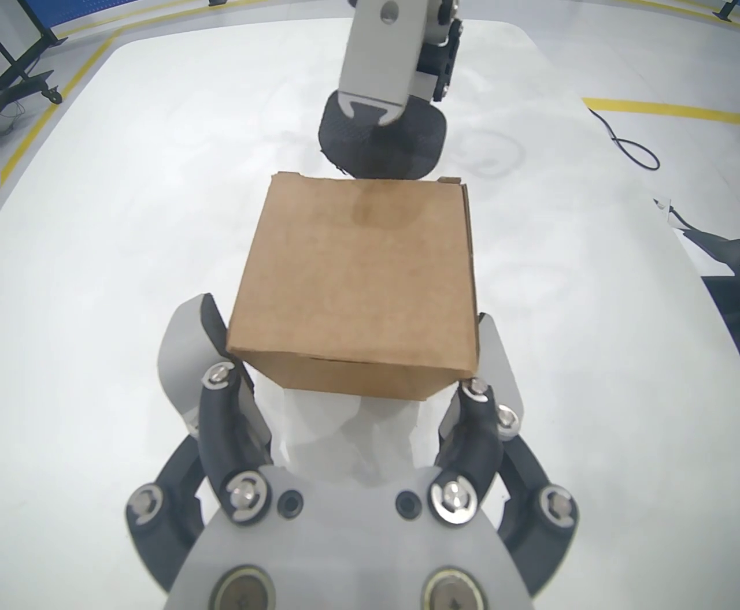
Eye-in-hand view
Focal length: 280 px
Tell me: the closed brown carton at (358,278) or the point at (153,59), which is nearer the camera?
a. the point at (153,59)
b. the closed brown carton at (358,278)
b
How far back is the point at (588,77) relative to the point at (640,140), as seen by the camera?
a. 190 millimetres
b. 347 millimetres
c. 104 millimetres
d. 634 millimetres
a
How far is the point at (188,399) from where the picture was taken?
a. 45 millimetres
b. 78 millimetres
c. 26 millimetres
b
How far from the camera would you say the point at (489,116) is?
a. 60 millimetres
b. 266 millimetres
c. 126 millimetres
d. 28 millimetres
b
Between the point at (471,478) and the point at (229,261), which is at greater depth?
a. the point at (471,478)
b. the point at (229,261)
b
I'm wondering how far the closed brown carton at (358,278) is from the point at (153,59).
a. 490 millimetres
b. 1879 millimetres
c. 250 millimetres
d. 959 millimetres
a
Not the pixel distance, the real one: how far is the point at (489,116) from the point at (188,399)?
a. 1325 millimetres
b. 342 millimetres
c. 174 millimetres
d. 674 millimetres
b
